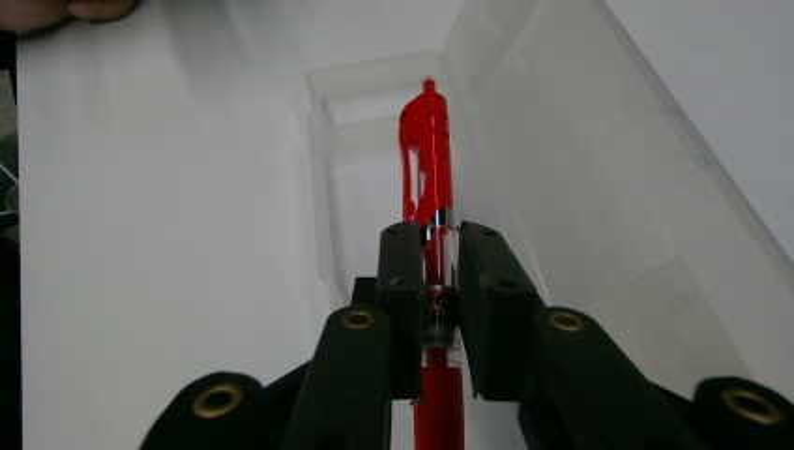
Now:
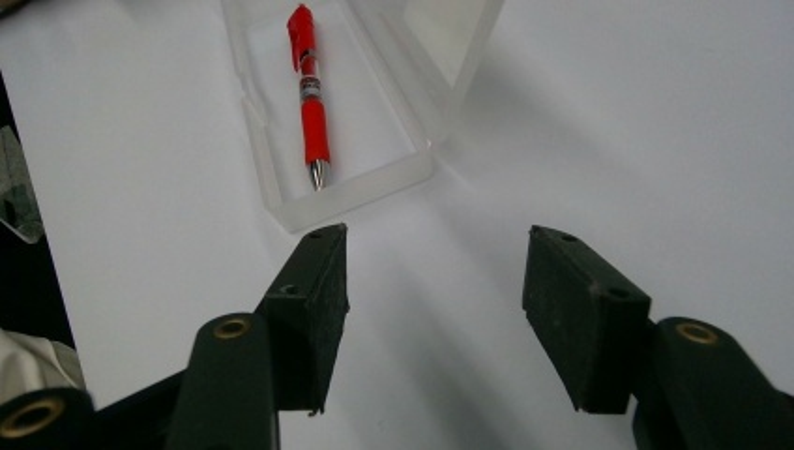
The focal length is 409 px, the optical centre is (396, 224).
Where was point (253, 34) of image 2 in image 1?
[339, 168]
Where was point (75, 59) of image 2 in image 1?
[110, 133]
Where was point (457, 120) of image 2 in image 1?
hidden
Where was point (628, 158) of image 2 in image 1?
out of view
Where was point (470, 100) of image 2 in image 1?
hidden
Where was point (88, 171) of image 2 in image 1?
[98, 342]
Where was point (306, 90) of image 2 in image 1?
hidden
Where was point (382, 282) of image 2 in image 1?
out of view
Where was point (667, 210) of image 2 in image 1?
out of view
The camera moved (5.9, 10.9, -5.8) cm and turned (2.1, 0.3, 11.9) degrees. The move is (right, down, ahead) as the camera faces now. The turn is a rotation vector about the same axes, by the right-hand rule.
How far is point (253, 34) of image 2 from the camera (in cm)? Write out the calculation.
Match in image 1: (339, 168)
Lens distortion: small
Without the rotation = (339, 168) rotated by (-2.1, -0.3, -11.9) degrees = (328, 196)
Disparity in y = 196 - 34 = 162 px
Pixels from centre = 196 - 224 = -28 px
Depth = (focal length · move down - pixels from centre · move ahead) / disparity = (409 · 10.9 - (-28) · (-5.8)) / 162 = (4458.1 - 162.4) / 162 = 4295.7 / 162 = 26.5 cm
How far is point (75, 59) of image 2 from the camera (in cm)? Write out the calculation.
Match in image 1: (110, 133)
Lens distortion: small
Without the rotation = (110, 133) rotated by (-2.1, -0.3, -11.9) degrees = (97, 209)
Disparity in y = 209 - 59 = 150 px
Pixels from centre = 209 - 224 = -15 px
Depth = (focal length · move down - pixels from centre · move ahead) / disparity = (409 · 10.9 - (-15) · (-5.8)) / 150 = (4458.1 - 87) / 150 = 4371.1 / 150 = 29.1 cm
